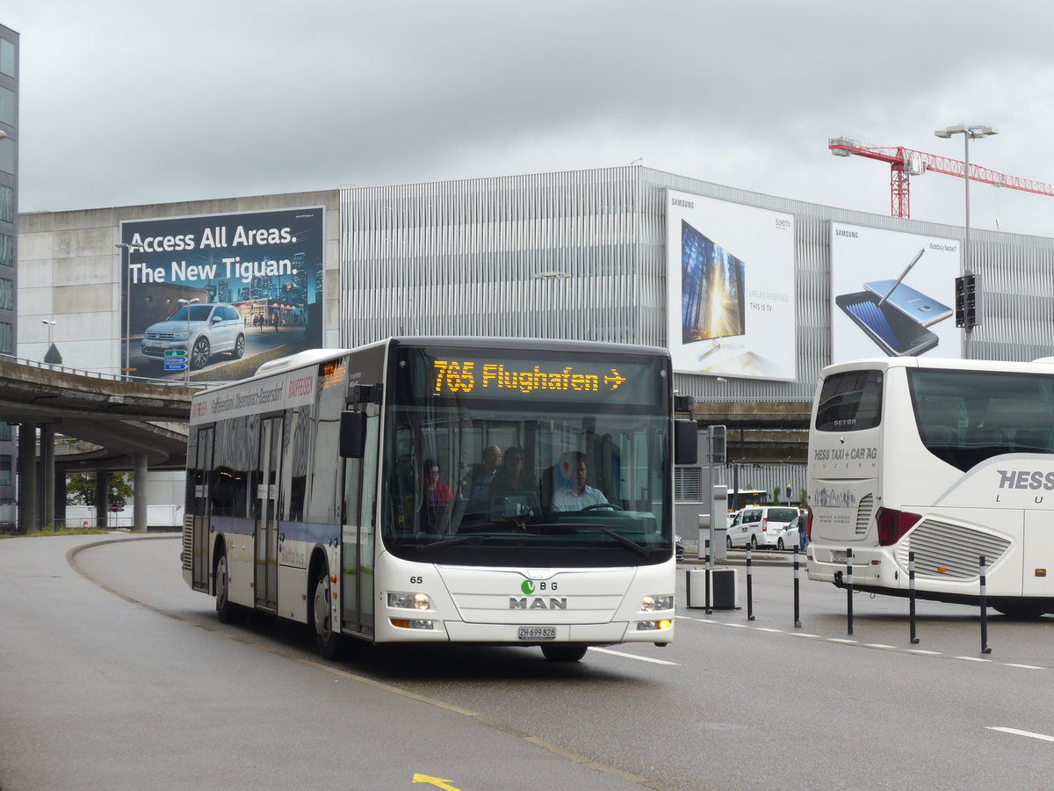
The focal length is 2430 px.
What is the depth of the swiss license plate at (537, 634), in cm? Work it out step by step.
Edges: (517, 633), (556, 633)
Actual size ≈ 30.6 cm
Size in pixels = 556 − 517 = 39 px
Distance = focal length × actual size / size in pixels = 2430 × 30.6 / 39 = 1906.6 cm
